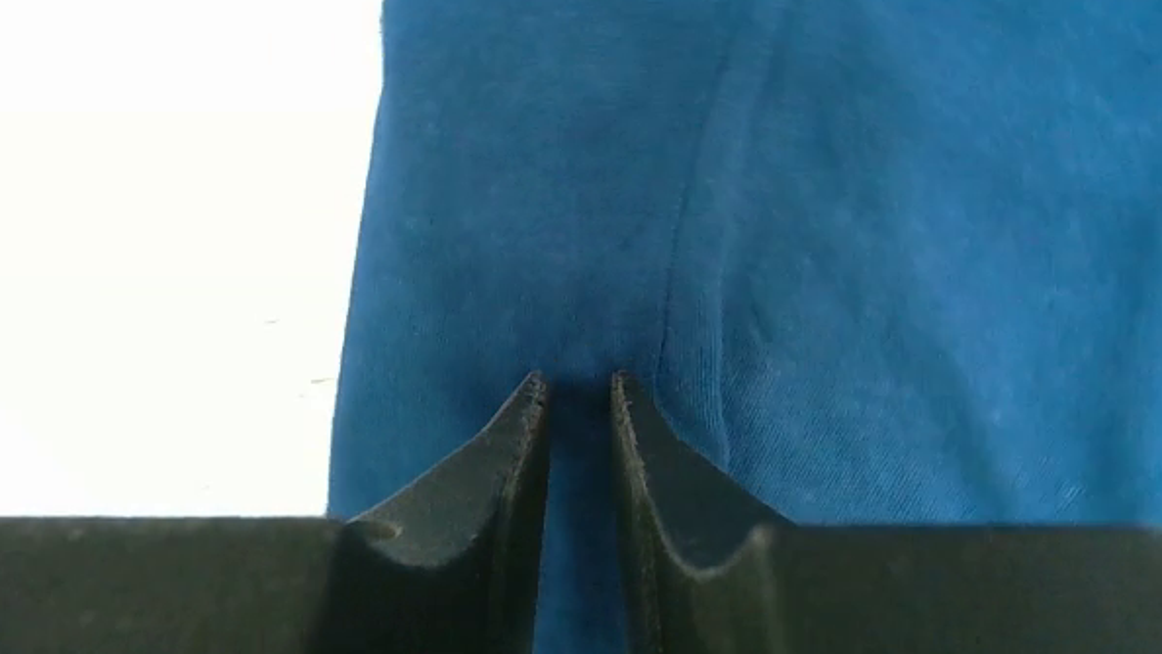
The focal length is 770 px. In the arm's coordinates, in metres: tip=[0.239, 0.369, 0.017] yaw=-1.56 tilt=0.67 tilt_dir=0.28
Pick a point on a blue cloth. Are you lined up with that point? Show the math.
Blue cloth: at (801, 118)
Spot straight below the gripper: (578, 391)
Error right in the picture ≈ 0.040 m
Error up in the picture ≈ 0.052 m
Picture right, in the arm's axes = (cos(yaw), sin(yaw)) = (cos(-1.56), sin(-1.56)) = (0.011, -1.000)
Picture up, in the arm's axes = (-sin(yaw), cos(yaw)) = (1.000, 0.011)
Move = error right × picture right + error up × picture up = 0.040 × (0.011, -1.000) + 0.052 × (1.000, 0.011) = (0.052, -0.039) m
New position = tip + move = (0.239, 0.369) + (0.052, -0.039) = (0.291, 0.330) m
Distance to move = √(0.052² + (-0.039)²) = 0.065 m
Lined up (within 0.02 m)? 0.065 ≥ 0.02, so no
